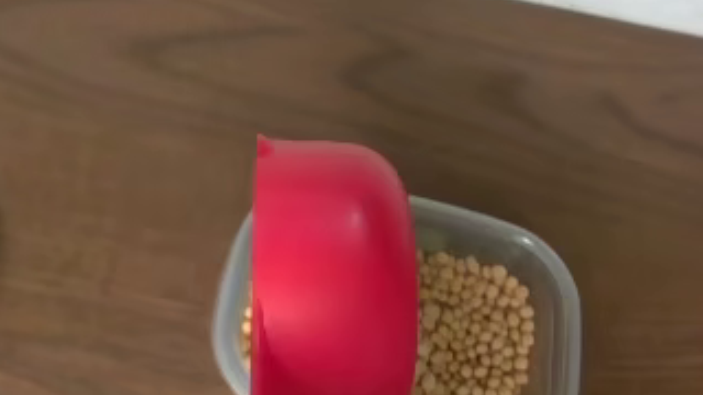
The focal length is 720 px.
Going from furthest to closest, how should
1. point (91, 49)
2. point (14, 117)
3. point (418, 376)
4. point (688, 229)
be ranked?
1. point (688, 229)
2. point (91, 49)
3. point (14, 117)
4. point (418, 376)

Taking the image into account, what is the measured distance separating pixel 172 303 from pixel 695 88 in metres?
0.386

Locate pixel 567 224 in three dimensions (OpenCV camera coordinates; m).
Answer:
(0.129, 0.018, 0.455)

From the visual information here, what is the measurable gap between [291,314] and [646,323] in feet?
1.282

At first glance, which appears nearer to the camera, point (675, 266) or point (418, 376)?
point (418, 376)

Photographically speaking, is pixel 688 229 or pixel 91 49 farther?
pixel 688 229

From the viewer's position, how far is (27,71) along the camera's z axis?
421 millimetres

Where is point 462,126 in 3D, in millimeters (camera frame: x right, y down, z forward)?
(68, -44, 472)

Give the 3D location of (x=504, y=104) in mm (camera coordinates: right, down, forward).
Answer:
(97, -59, 488)

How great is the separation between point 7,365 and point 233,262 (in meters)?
0.136

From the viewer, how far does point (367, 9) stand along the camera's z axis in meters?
0.501

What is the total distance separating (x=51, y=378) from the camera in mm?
340

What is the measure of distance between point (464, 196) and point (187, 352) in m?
0.193

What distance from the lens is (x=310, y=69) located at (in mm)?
468

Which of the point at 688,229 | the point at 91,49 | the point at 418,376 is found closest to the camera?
the point at 418,376

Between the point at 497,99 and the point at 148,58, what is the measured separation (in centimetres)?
22.6

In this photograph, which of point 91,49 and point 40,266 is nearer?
point 40,266

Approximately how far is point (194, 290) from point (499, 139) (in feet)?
0.718

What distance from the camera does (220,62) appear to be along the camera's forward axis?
455 mm

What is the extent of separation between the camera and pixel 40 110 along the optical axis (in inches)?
16.14

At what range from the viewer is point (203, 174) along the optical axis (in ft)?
1.359

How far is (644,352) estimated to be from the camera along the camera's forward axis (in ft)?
1.393

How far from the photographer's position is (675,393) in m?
0.417
